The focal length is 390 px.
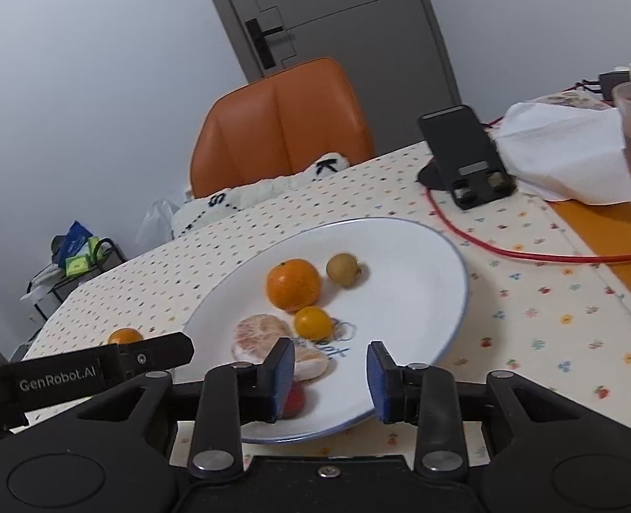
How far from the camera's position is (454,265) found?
0.749 ft

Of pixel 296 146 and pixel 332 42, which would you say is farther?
pixel 332 42

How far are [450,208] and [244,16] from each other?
4.913 feet

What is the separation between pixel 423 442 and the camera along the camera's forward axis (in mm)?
62

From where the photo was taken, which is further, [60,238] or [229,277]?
[60,238]

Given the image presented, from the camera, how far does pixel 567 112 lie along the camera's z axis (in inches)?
11.18

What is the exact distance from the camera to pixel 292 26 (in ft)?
4.757

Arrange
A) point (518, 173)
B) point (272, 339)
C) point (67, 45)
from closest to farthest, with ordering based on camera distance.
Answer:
point (272, 339)
point (518, 173)
point (67, 45)

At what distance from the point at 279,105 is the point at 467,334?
74.7 centimetres

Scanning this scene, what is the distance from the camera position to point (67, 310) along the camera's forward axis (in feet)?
1.778

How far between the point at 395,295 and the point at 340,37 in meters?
1.554

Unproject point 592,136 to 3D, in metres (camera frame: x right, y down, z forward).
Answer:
(0.213, -0.094, 0.236)

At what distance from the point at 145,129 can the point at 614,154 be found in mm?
1810

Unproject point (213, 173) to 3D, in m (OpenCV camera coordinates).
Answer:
(-0.243, -0.196, 0.891)

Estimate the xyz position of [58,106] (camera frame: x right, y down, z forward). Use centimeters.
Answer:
(-127.1, -73.3, 151.2)

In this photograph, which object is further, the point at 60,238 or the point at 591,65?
the point at 60,238

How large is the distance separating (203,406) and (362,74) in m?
1.727

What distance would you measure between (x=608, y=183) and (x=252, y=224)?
41.6 cm

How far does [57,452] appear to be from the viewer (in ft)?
0.164

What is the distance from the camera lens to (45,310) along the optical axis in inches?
74.49

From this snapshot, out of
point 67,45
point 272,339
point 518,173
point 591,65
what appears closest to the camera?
point 272,339

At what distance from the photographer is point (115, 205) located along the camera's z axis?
1.792 metres

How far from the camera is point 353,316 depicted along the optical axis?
276 millimetres
